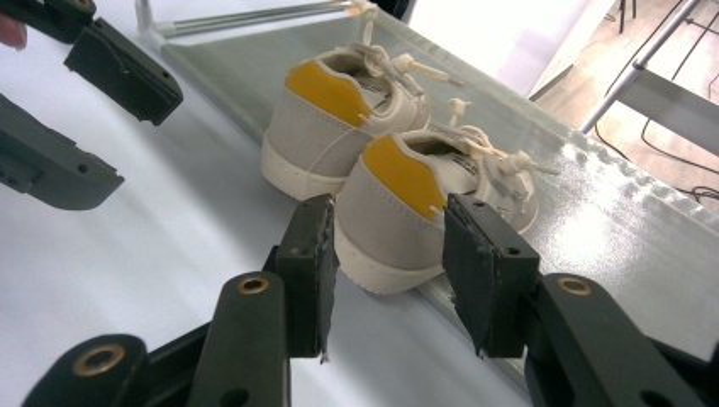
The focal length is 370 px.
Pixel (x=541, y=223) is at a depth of 26 cm.
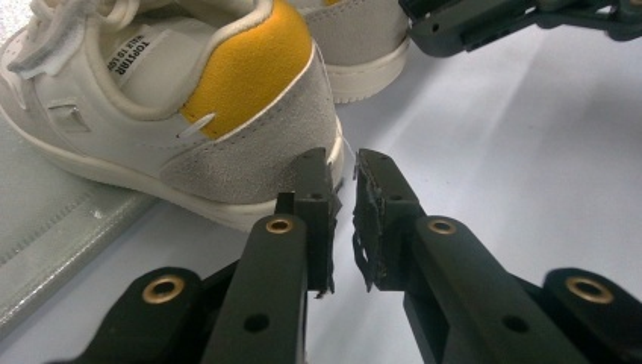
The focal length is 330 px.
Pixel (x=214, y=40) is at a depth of 6 cm.
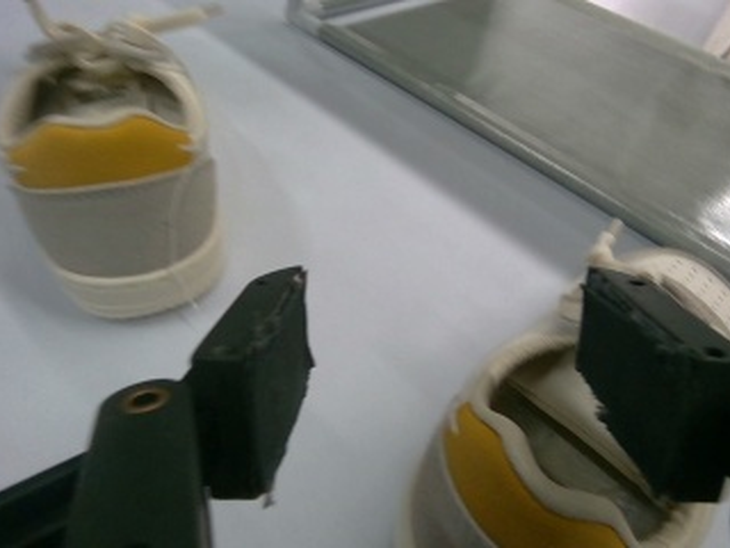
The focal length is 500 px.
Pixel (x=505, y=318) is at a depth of 20 cm.
